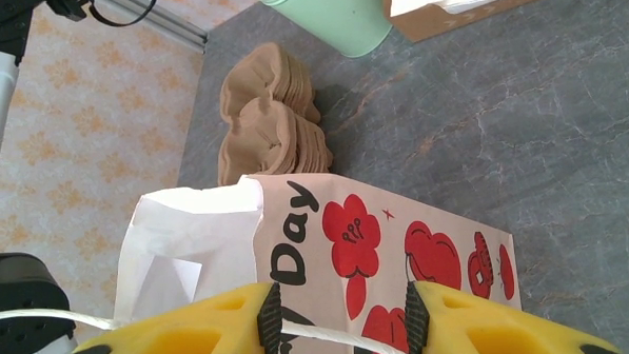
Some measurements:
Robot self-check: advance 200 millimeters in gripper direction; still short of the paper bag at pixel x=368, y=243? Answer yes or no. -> No.
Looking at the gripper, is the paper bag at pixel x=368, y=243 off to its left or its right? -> It's right for the paper bag at pixel x=368, y=243.
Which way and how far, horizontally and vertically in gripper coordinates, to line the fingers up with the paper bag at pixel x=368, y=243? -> You'd move 12 millimeters to the right and 57 millimeters down.
